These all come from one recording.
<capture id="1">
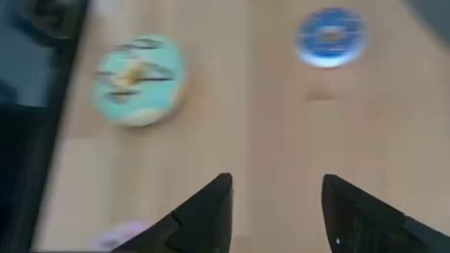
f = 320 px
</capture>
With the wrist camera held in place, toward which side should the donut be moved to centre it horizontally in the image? right
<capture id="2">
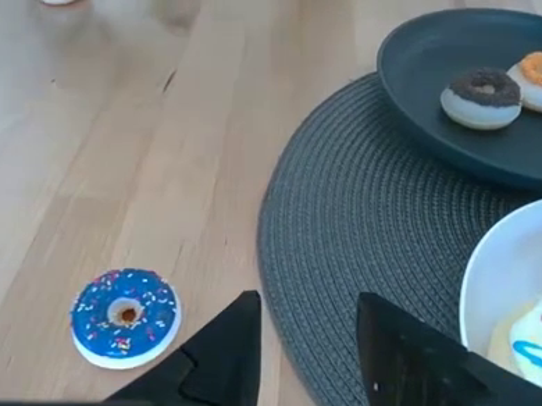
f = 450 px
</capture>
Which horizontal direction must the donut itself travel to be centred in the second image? right
